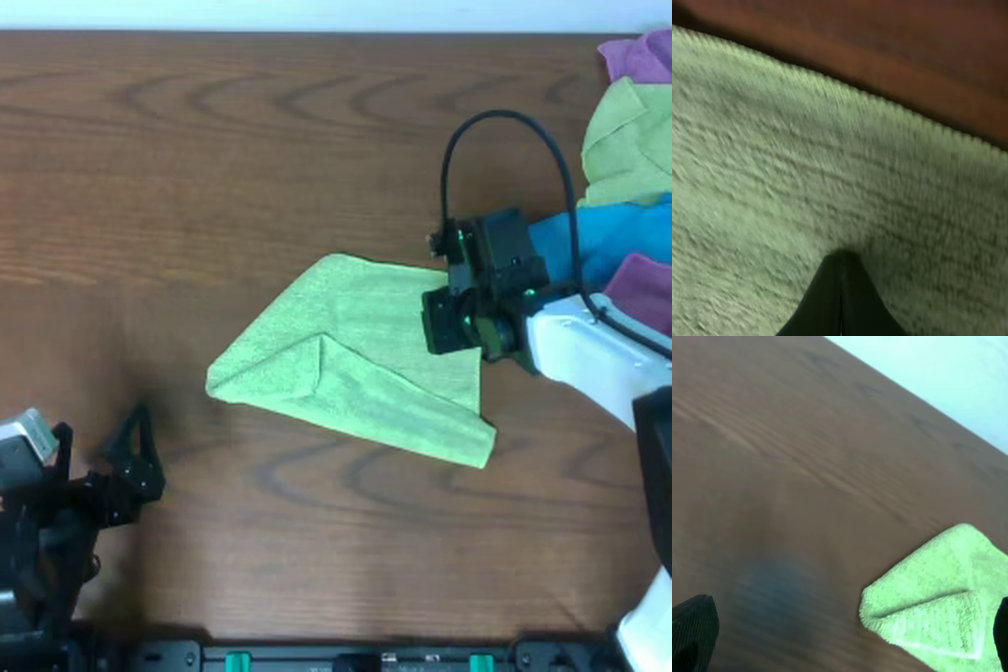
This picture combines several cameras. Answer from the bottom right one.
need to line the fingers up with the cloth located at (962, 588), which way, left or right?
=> Right.
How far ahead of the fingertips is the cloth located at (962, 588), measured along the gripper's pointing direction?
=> 19.2 cm.
